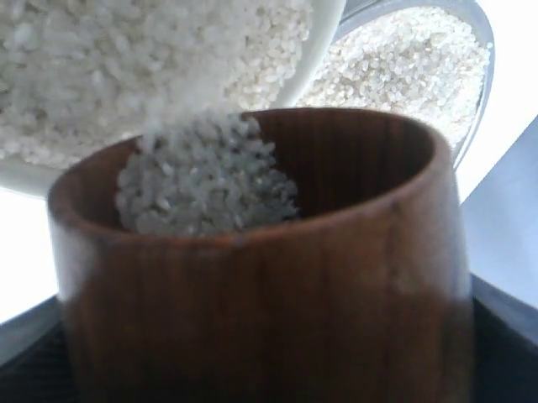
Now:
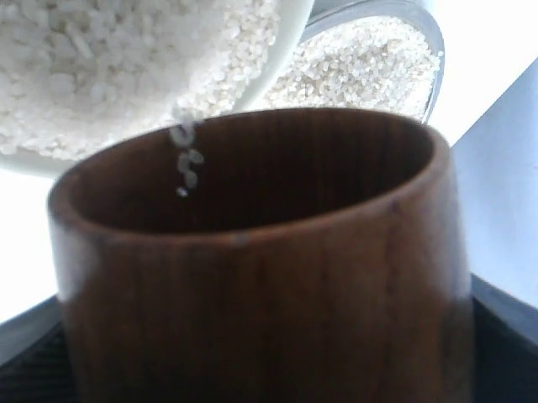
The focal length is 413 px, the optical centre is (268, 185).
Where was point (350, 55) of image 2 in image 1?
[391, 52]
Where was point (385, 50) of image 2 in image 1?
[428, 45]
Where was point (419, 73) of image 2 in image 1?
[467, 69]
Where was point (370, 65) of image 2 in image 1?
[413, 62]
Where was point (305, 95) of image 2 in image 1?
[345, 97]
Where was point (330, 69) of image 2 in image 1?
[370, 68]
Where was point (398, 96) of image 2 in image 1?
[447, 94]
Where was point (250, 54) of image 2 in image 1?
[283, 51]
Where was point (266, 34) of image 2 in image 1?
[299, 29]
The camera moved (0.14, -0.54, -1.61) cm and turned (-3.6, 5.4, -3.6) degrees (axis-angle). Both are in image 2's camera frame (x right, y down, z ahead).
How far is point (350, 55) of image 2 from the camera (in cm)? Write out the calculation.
Match in image 1: (391, 52)
Lens distortion: small
Corrected for the turn = (391, 52) rotated by (3.6, -5.4, 3.6) degrees = (361, 33)
Shift in y = 33 - 55 = -22 px
Pixels from centre = 33 - 185 = -152 px
Depth = (focal length * move down - pixels from centre * move ahead) / shift = (413 * (-0.54) - (-152) * (-1.61)) / (-22) = (-223.02 - 244.72) / (-22) = -467.74 / (-22) = 21.3 cm
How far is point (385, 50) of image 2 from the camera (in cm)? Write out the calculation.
Match in image 1: (428, 45)
Lens distortion: small
Corrected for the turn = (428, 45) rotated by (3.6, -5.4, 3.6) degrees = (397, 30)
Shift in y = 30 - 50 = -20 px
Pixels from centre = 30 - 185 = -155 px
Depth = (focal length * move down - pixels from centre * move ahead) / shift = (413 * (-0.54) - (-155) * (-1.61)) / (-20) = (-223.02 - 249.55) / (-20) = -472.57 / (-20) = 23.6 cm
